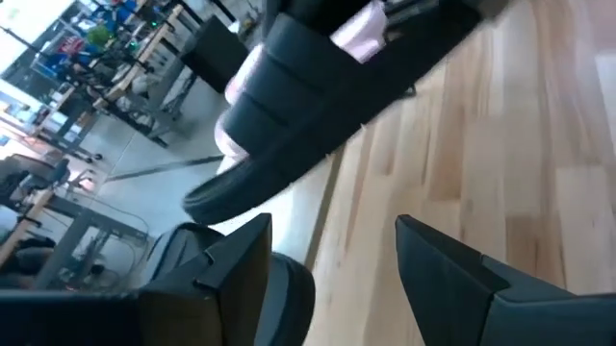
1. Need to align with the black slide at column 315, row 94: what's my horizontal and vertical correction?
1 cm left and 4 cm up
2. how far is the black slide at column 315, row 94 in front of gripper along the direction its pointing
about 4 cm
